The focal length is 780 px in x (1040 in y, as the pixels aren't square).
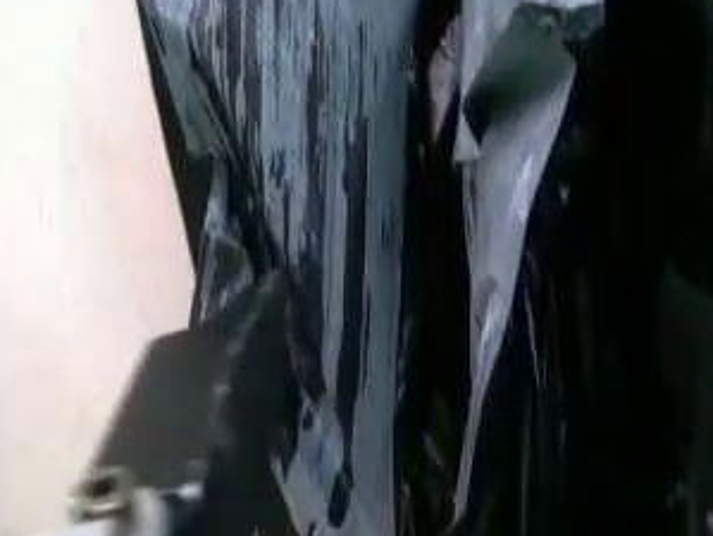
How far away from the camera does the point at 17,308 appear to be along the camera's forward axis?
1.560 ft

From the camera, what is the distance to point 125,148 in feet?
1.315

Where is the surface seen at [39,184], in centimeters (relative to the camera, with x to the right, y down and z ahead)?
(-17.3, -3.4, 43.3)

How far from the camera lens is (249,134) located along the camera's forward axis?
133 millimetres

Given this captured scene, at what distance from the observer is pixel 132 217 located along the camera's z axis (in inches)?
16.29

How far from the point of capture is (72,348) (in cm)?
46.7

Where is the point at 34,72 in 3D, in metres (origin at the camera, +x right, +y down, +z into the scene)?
(-0.165, -0.075, 0.409)

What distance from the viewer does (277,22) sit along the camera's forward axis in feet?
0.429

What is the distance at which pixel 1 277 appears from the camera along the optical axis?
1.546 feet

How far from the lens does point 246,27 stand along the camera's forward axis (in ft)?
0.434

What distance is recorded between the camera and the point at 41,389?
49.2cm

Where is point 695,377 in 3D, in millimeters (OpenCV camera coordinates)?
(44, 11, 99)
